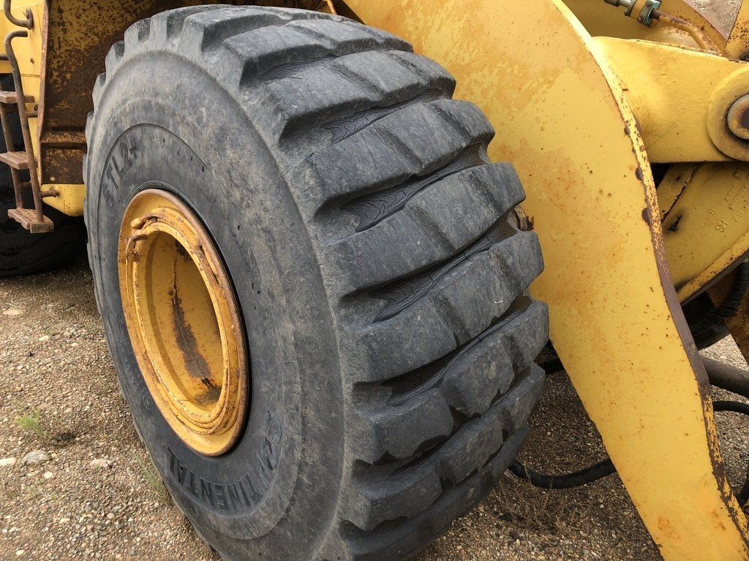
Input: Compute the norm of the vector from the ladder step @ (31, 220) to the tire sidewall @ (262, 291). [centimeters] No need to be exact. Say it as you would aloud.
Output: one hundred sixty-eight centimetres
Input: I'm trying to tell which is farther from the camera, the tire sidewall @ (262, 291) or the ladder step @ (31, 220).
Output: the ladder step
